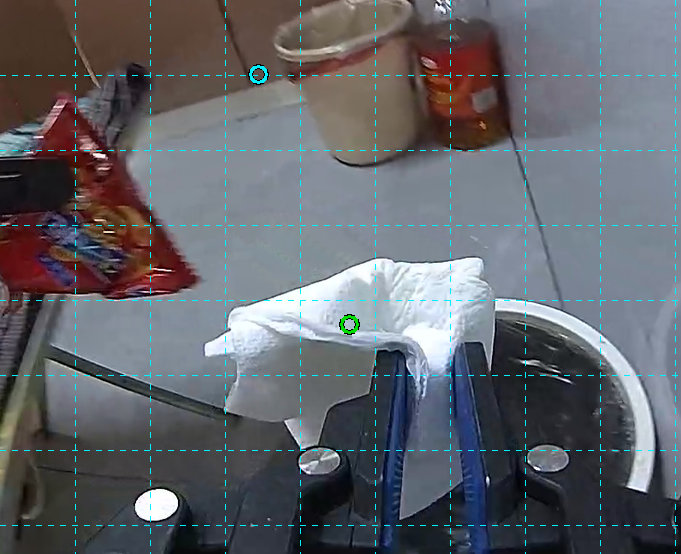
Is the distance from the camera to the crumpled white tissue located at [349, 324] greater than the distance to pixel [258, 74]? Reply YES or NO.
NO

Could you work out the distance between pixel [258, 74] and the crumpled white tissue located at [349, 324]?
127.8 cm

